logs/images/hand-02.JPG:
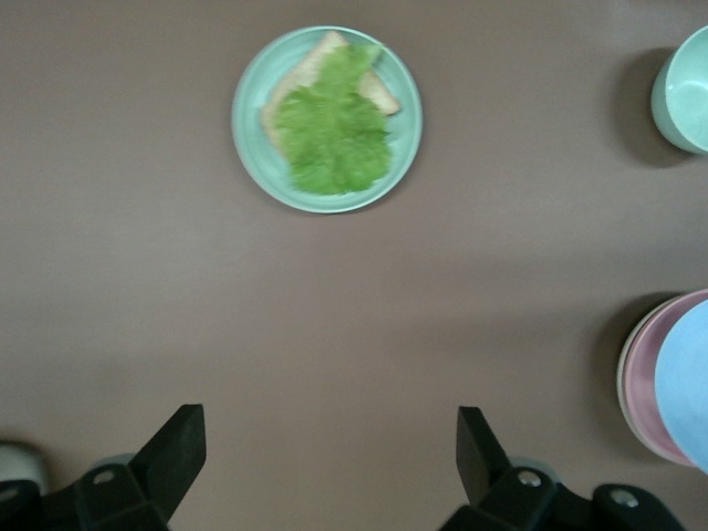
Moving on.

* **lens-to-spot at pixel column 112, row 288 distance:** 0.483 meters
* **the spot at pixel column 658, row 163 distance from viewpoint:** 0.486 meters
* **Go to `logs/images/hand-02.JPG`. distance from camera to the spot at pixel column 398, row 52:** 0.475 meters
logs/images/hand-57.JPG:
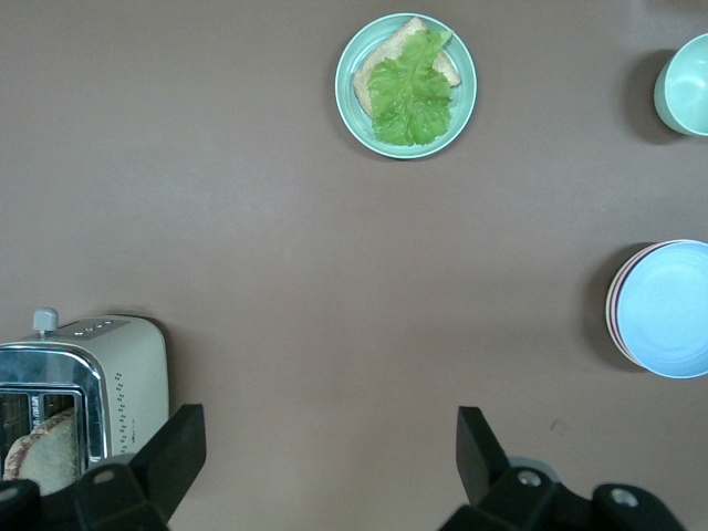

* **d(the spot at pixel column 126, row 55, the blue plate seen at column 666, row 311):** 0.878 meters
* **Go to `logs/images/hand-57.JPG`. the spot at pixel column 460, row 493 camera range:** 0.679 meters
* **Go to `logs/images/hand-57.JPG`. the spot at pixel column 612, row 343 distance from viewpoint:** 0.657 meters
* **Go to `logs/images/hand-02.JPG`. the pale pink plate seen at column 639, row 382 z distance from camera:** 0.449 meters
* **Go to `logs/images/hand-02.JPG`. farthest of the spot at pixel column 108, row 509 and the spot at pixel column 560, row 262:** the spot at pixel column 560, row 262
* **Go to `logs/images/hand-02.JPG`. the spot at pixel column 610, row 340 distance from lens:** 0.496 meters
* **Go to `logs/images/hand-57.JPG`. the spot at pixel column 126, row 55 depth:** 0.611 meters
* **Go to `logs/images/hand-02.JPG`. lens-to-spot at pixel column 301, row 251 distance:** 0.484 meters
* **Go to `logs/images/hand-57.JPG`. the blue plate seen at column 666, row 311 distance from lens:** 0.638 meters
